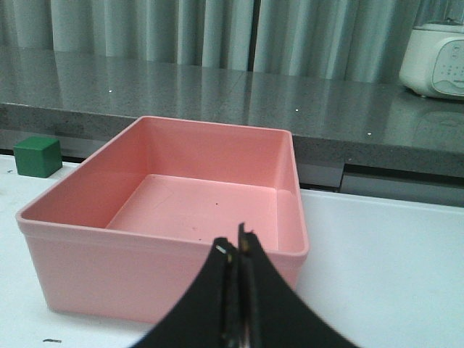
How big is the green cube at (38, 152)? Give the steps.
Actual size ≈ 6.5 cm
Edges: (38, 137), (38, 176)
Size in the image = 176 - 137 = 39 px
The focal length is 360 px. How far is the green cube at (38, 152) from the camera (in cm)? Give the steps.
Depth = focal length * actual size / size in the image = 360 * 6.5 / 39 = 60.0 cm
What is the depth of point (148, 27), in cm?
113.2
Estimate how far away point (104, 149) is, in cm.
43.9
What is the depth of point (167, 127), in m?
0.56
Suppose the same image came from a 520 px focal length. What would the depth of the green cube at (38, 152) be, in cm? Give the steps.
Depth = focal length * actual size / size in the image = 520 * 6.5 / 39 = 86.7 cm
